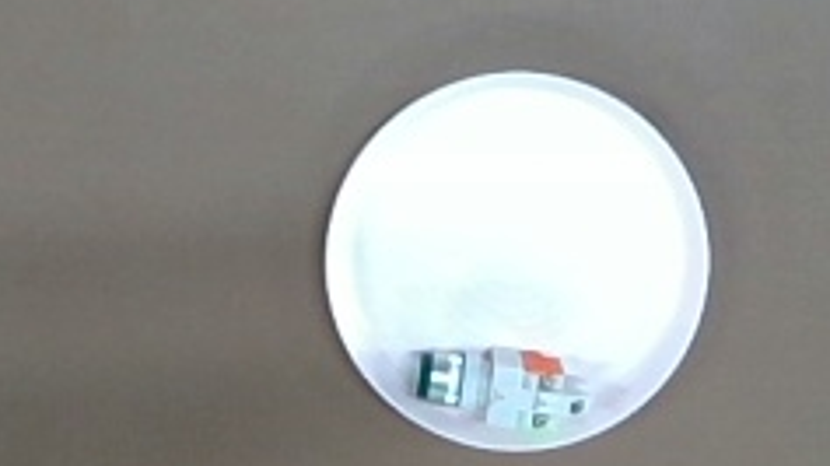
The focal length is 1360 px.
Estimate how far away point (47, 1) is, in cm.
67.2
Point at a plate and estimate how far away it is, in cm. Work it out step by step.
Position in the image: (516, 215)
Endpoints: (327, 262), (709, 262)
Apparent size = 709 - 327 = 382 px
Physical size ~ 18.6 cm
Depth = focal length * physical size / apparent size = 1360 * 18.6 / 382 = 66.2 cm
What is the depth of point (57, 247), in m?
0.680
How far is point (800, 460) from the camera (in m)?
0.677
